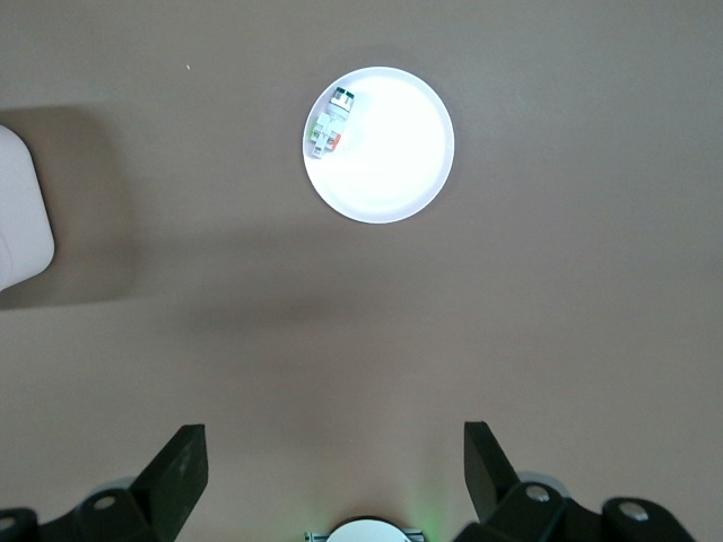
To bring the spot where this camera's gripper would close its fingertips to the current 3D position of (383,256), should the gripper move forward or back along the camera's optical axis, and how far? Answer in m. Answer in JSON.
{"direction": "forward", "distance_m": 0.418}

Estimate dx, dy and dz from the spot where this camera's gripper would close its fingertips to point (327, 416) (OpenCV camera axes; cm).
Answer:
(-4.4, 15.1, 47.9)

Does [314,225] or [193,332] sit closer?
[314,225]

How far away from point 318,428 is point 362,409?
0.073 metres

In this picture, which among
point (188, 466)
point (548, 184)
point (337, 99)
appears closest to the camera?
point (188, 466)

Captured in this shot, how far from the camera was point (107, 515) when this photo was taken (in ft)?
0.324

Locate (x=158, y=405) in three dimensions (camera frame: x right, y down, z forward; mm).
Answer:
(-305, 198, 644)

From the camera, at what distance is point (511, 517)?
0.096 metres

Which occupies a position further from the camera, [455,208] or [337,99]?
[455,208]

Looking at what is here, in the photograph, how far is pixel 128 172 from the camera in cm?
56.1

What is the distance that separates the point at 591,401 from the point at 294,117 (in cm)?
56.9

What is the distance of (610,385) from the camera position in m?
0.622

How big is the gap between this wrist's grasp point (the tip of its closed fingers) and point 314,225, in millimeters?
431

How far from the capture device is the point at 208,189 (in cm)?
56.5

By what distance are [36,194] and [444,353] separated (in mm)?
573

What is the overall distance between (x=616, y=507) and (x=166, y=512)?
0.374ft

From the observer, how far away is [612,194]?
1.825 ft

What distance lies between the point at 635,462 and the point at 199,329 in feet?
2.212

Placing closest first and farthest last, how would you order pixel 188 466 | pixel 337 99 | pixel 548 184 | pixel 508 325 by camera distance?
pixel 188 466 < pixel 337 99 < pixel 548 184 < pixel 508 325

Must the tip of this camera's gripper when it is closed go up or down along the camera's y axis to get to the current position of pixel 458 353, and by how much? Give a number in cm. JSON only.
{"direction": "down", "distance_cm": 5.4}

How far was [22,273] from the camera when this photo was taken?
509 millimetres

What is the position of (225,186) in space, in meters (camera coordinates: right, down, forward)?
(-0.179, -0.111, 0.564)

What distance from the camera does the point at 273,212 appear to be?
571 mm

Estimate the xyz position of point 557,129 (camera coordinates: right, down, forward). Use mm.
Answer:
(239, -178, 538)

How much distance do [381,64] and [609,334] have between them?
1.545 ft

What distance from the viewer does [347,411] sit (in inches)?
25.20

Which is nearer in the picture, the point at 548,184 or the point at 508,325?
the point at 548,184
